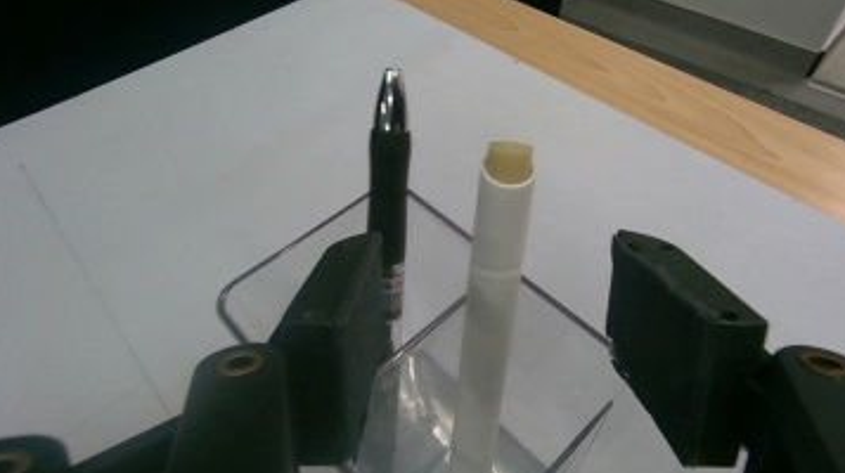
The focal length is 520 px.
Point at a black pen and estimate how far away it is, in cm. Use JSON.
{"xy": [389, 214], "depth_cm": 14.4}
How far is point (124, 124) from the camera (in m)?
0.340
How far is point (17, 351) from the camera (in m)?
0.236
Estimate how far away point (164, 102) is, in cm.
35.3
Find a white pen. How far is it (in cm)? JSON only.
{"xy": [488, 315], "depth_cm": 12.4}
